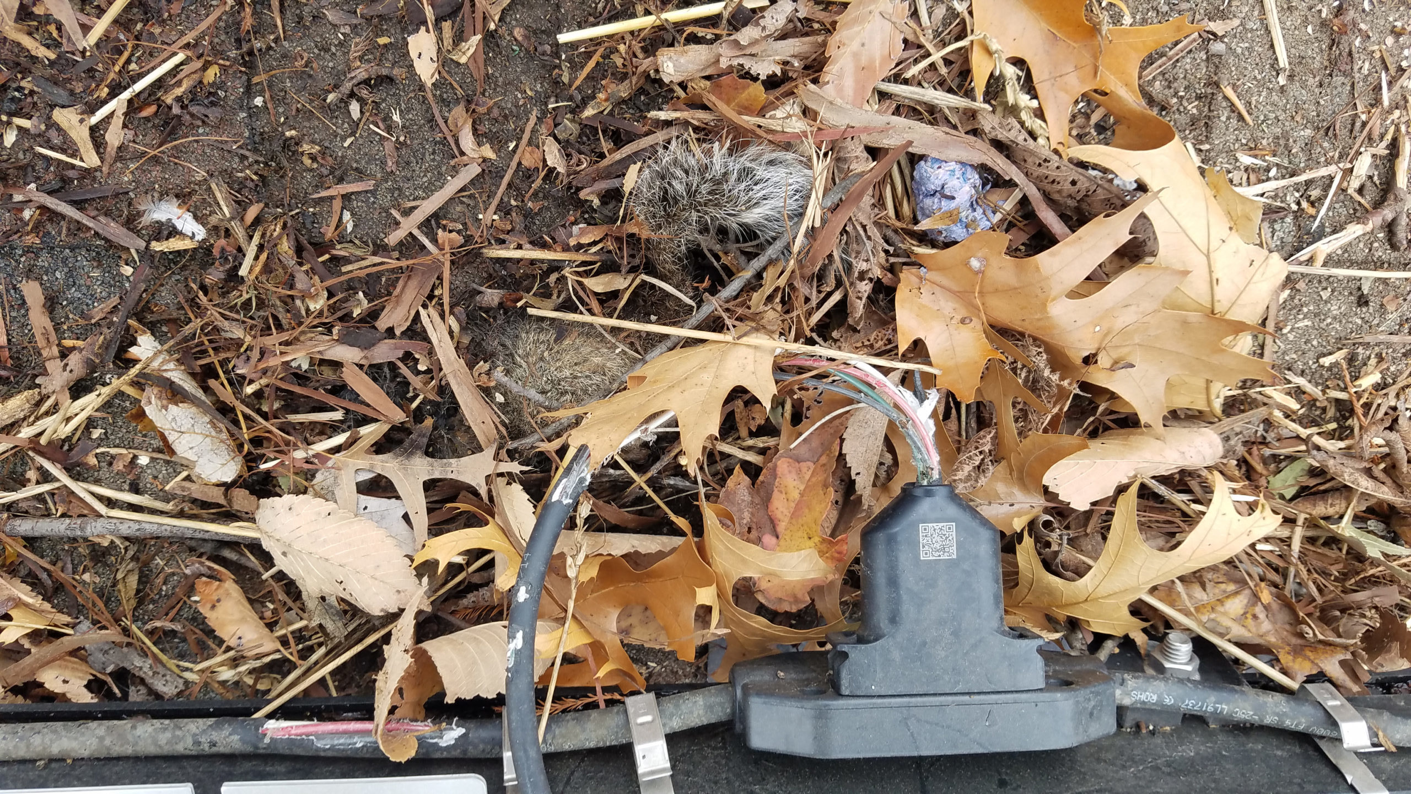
Input: So how far away from us is the wood chip seen at column 462, row 383 in this picture? Answer in a sentence.
Output: That's 291 mm.
Input: From the camera, how far is the dry oak leaf seen at column 1098, row 320? Tell me briefly.
Output: About 260 mm.
Input: The spot at pixel column 1357, row 81 — depth? Answer in a sentence.
Output: I'd estimate 292 mm.
Input: Give me the depth of the crumpled blue paper. Tell me briefly.
Output: 278 mm.
Input: Straight-line distance, the dry oak leaf seen at column 1098, row 320 to the wood chip seen at column 462, row 383? Tell me briefly.
Output: Estimated: 193 mm.
Input: Depth of the clump of brown fur seen at column 717, row 198 from the viewer? Tell me briefly.
Output: Somewhere near 277 mm.
Input: Checking: how far is the spot at pixel column 997, row 476 from my camera right now? Tell me briefly.
Output: 272 mm or so.
